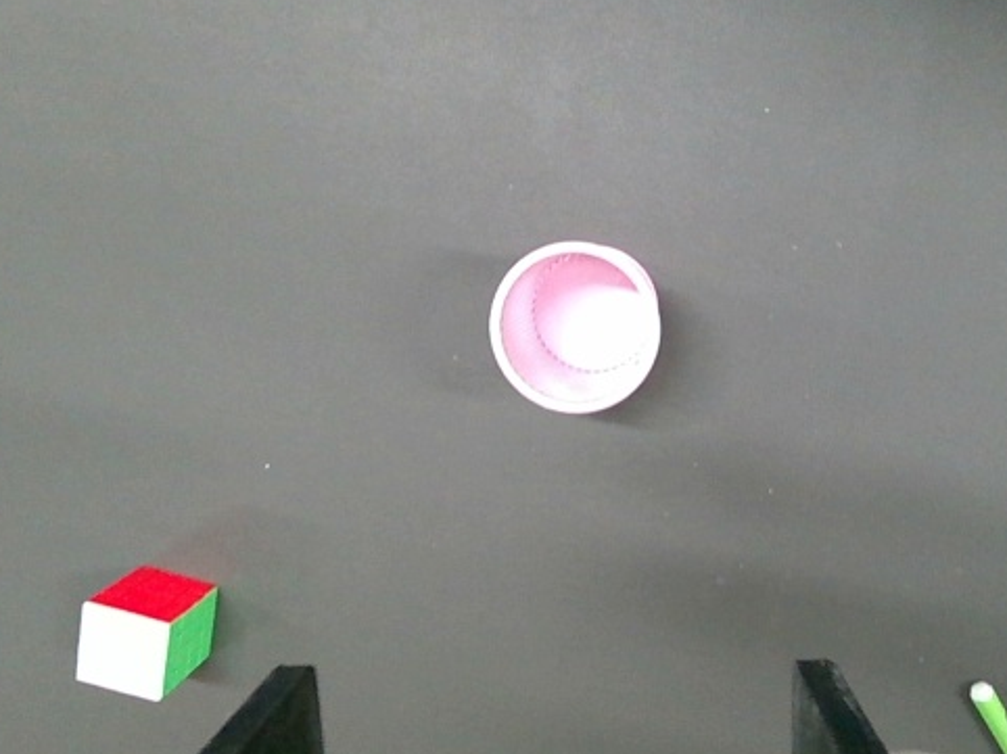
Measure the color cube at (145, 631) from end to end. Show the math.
Real size ≈ 8.7 cm
Endpoints: (83, 614), (210, 649)
Apparent size = √((210 - 83)² + (649 - 614)²) = 132 px
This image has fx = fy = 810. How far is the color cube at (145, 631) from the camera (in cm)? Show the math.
Depth = focal length × real size / apparent size = 810 × 8.7 / 132 = 53.4 cm
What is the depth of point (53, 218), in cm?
53.9
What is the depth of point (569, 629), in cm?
57.1
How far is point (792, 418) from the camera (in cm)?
52.4
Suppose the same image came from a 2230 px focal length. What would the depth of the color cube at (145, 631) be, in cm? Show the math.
Depth = focal length × real size / apparent size = 2230 × 8.7 / 132 = 147.0 cm
